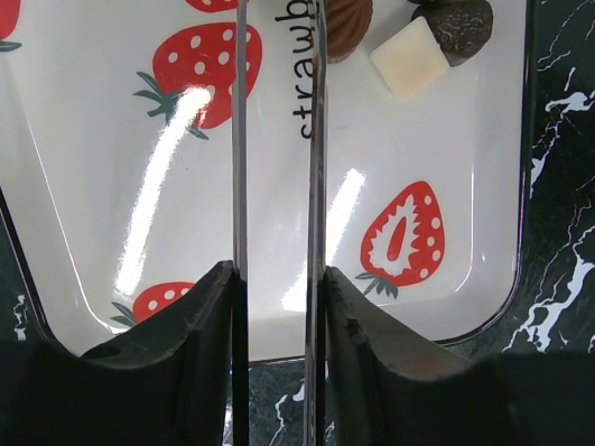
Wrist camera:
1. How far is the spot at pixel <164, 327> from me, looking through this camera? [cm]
8.9
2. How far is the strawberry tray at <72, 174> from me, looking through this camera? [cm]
22.0
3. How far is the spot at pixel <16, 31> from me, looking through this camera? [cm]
19.7
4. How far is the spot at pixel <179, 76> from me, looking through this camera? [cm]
20.7
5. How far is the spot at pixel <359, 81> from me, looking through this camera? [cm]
20.9
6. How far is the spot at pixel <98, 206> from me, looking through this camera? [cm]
22.7
